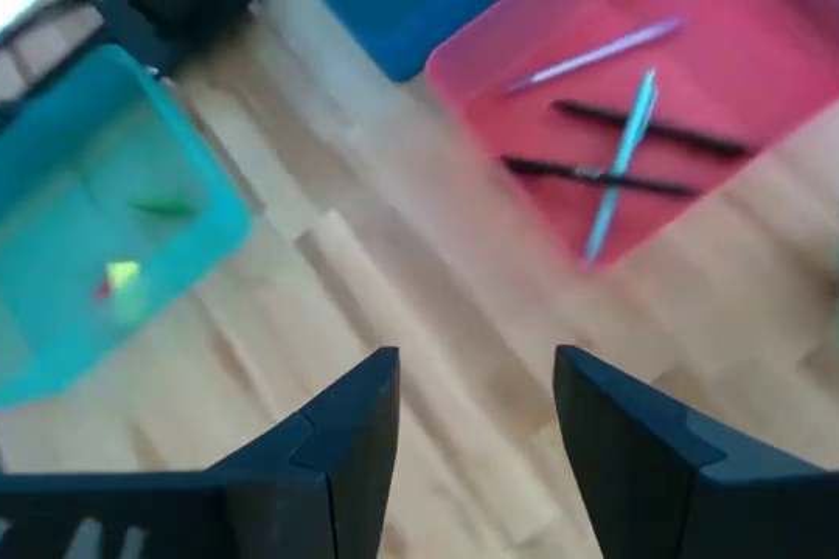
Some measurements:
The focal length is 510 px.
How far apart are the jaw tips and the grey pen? That's about 37.4 centimetres.
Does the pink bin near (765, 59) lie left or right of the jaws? It's right for the pink bin.
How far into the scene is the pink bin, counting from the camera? 35.9 centimetres or so.
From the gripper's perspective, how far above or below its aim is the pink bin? 7.9 centimetres up in the tool frame.
